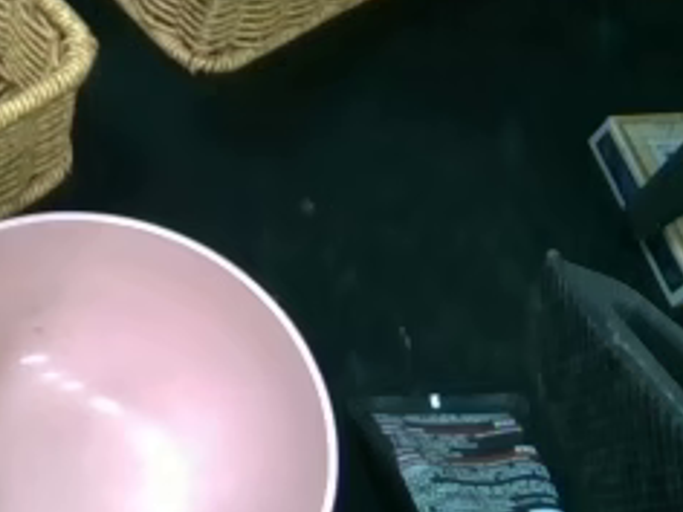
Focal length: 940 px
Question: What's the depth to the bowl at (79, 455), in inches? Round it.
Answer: The camera is 12 inches from the bowl at (79, 455).

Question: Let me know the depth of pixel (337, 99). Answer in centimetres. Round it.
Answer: It's roughly 47 centimetres from the lens.

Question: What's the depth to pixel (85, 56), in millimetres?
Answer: About 341 millimetres from the camera.

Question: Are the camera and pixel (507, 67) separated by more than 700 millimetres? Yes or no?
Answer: no

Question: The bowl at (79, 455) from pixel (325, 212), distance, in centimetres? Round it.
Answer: Around 16 centimetres, point to point.

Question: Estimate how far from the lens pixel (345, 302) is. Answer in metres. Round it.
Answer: Maybe 0.40 metres.

